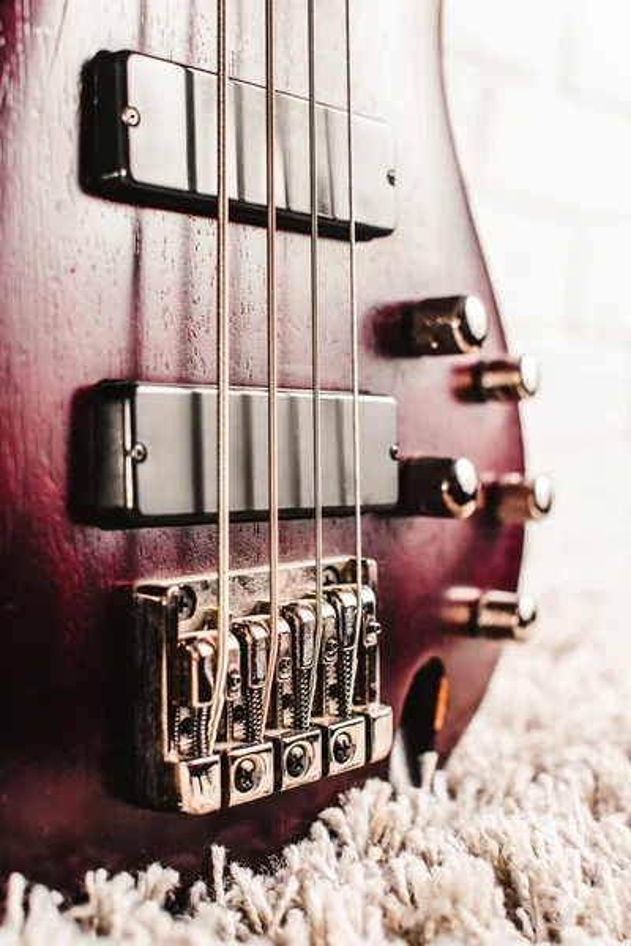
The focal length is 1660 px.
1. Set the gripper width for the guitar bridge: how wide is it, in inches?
3 inches
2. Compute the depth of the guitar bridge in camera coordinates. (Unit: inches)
18 inches
